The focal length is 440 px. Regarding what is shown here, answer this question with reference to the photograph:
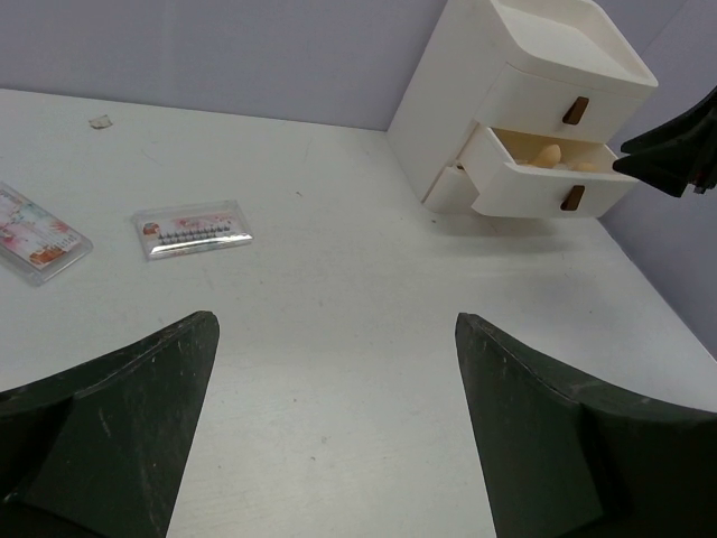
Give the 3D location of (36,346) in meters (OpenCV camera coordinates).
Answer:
(-0.266, 0.062, 0.369)

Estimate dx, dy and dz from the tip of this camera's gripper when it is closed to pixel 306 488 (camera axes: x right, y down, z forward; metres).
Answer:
(-0.032, 0.165, 0.221)

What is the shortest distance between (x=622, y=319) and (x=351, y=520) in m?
0.524

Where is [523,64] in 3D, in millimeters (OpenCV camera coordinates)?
(201, -241, 504)

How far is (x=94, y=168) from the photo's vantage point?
0.509 meters

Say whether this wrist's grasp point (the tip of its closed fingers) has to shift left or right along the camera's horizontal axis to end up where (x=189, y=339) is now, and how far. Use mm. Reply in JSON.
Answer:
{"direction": "left", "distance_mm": 41}

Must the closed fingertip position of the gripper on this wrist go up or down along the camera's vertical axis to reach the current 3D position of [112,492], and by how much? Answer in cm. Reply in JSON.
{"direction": "down", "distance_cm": 2.8}

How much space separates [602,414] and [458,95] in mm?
595

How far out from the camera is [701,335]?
2.435 ft

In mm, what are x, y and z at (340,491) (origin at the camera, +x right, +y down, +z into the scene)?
(-9, 188, 378)

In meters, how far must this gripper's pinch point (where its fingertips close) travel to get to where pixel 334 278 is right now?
0.377

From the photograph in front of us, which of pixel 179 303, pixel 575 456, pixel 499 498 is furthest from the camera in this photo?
pixel 179 303

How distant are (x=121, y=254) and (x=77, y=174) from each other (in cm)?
12.8

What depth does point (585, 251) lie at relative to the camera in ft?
2.446

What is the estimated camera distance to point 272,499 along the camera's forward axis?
1.172 feet

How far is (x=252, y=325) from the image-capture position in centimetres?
45.0

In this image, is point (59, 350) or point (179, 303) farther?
point (179, 303)

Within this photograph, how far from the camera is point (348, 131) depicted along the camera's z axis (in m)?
0.735

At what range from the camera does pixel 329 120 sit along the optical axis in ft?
2.359

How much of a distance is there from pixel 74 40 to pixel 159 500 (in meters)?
0.609

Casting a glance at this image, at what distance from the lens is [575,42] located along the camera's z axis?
63.6cm

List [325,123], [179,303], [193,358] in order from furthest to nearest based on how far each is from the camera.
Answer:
[325,123] → [179,303] → [193,358]

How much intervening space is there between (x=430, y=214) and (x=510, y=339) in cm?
56.5

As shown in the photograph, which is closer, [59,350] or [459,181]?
[59,350]

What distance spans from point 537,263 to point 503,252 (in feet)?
0.195

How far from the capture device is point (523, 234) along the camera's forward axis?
2.345 feet

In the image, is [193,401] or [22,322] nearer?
[193,401]
